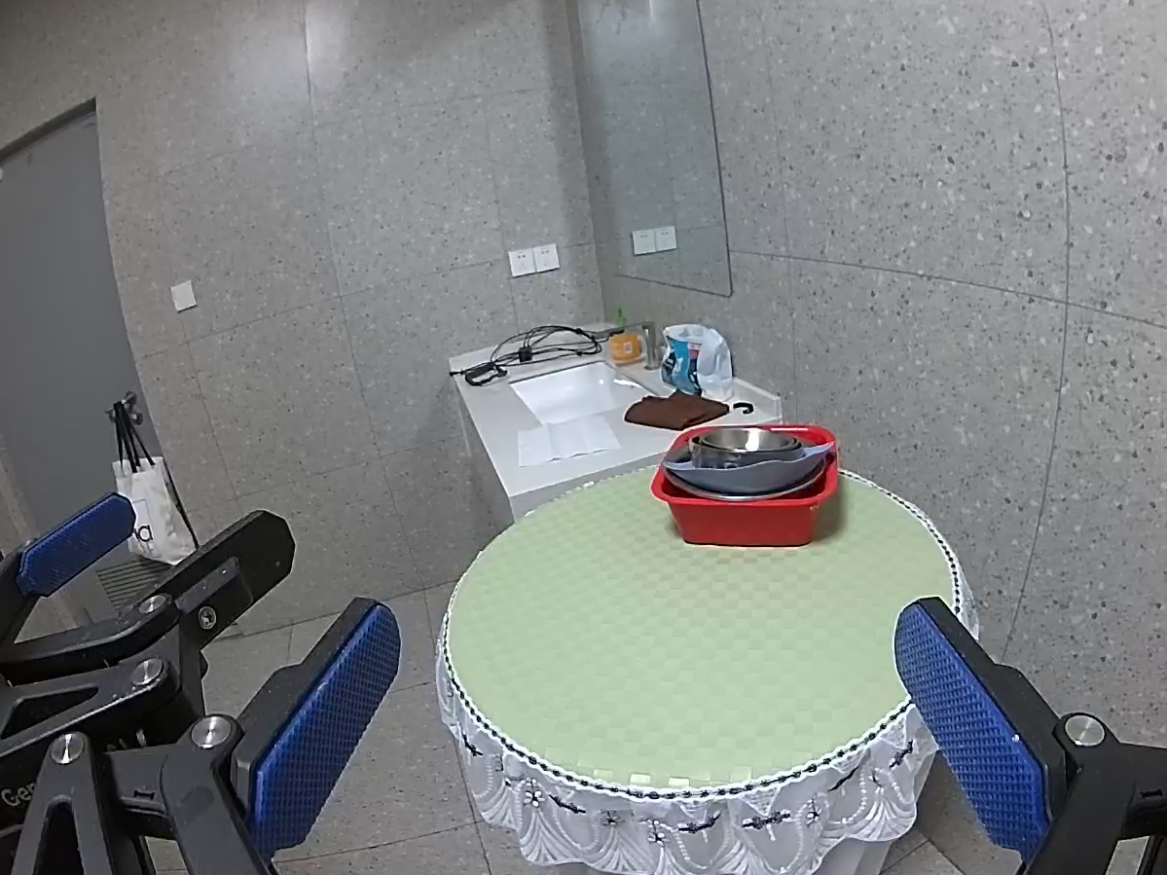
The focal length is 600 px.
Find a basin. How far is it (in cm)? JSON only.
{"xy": [588, 388], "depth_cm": 168.0}
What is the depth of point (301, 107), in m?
1.539
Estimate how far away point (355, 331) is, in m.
1.826
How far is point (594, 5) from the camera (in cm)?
153.5
